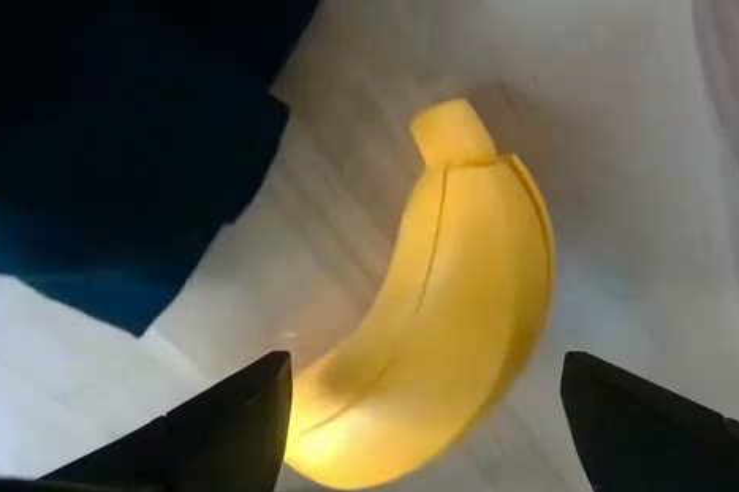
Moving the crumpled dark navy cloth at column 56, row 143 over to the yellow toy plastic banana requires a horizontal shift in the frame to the right.
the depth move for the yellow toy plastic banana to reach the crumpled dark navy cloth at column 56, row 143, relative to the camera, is closer
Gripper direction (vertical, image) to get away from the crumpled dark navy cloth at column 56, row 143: down.
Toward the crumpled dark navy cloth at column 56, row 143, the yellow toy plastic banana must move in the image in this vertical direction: up.
